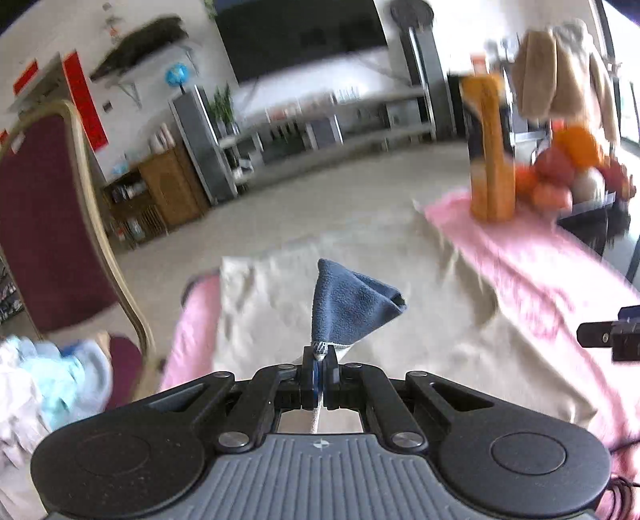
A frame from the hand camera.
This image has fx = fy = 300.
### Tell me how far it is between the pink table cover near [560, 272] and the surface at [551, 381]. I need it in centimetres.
About 19.2 centimetres, straight-line.

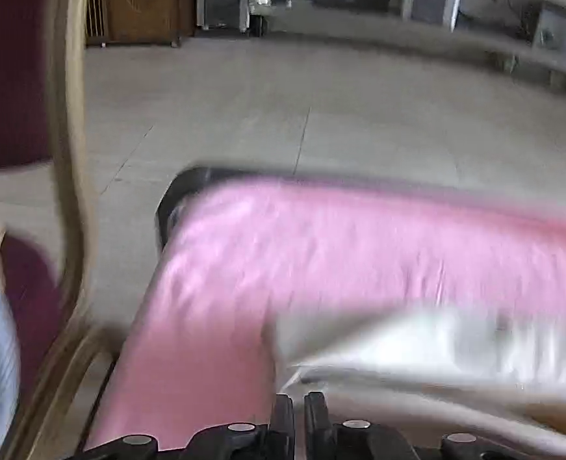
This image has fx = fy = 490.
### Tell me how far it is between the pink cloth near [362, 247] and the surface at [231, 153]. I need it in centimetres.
About 91.6 centimetres, straight-line.

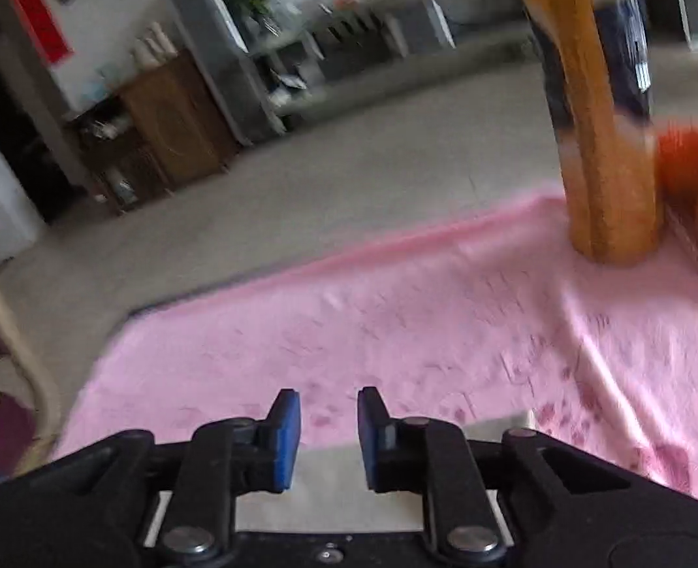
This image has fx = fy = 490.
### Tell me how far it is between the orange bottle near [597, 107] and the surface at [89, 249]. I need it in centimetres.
About 246.4 centimetres, straight-line.

